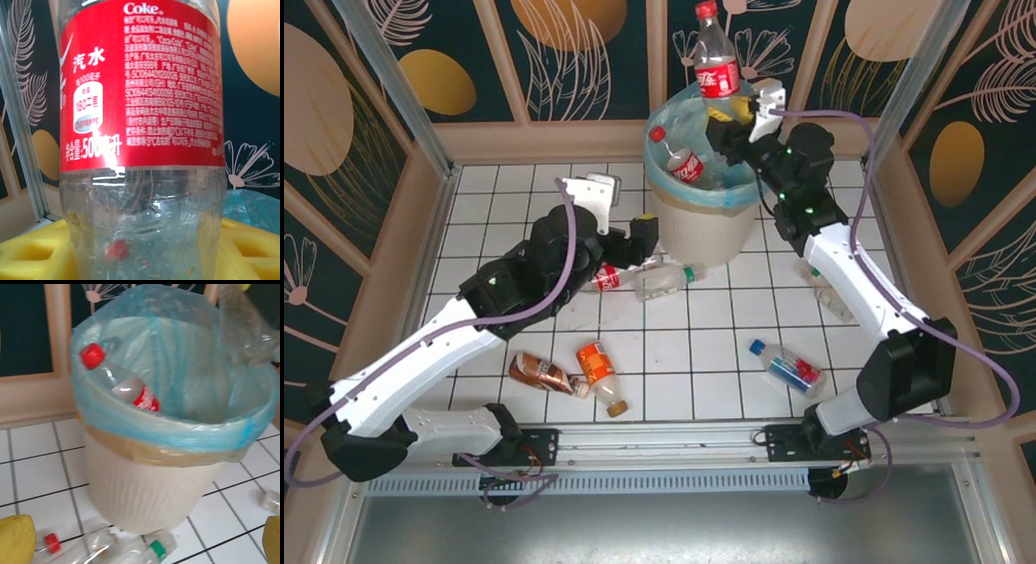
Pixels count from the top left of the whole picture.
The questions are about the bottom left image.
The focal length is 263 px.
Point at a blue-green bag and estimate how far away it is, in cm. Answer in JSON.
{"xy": [200, 431], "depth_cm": 26.0}
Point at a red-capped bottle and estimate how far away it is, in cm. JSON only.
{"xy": [124, 385], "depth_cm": 35.4}
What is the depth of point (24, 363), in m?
0.556
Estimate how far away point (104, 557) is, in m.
0.439
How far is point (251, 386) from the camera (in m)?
0.374
